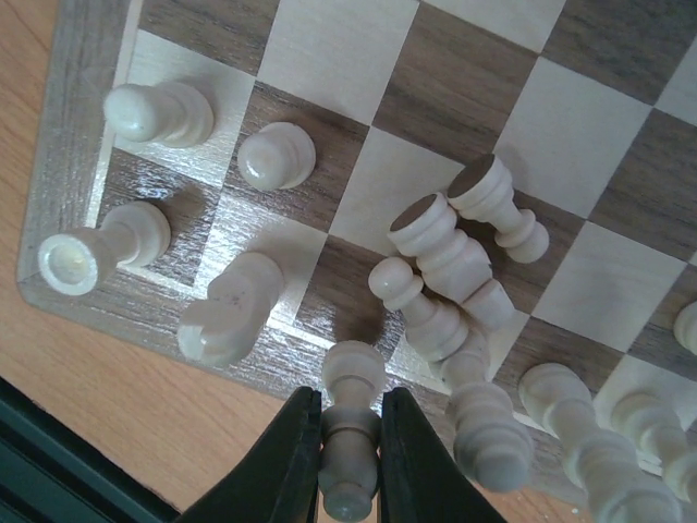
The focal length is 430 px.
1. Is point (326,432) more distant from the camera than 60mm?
yes
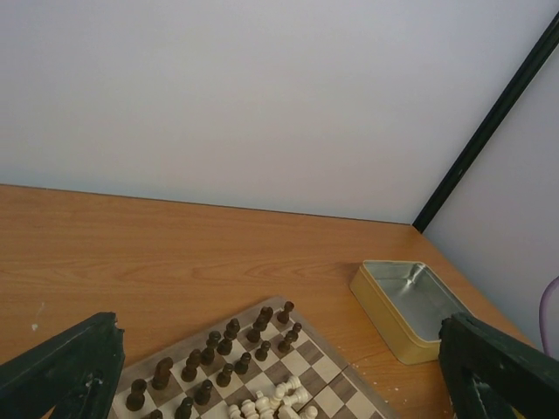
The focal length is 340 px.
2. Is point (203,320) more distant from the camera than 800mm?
no
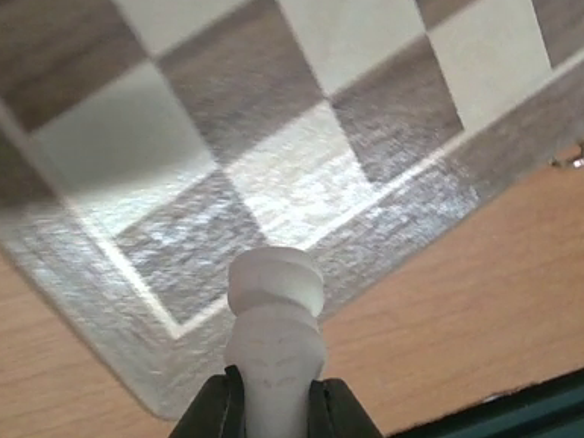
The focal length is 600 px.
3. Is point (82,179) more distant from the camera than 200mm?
no
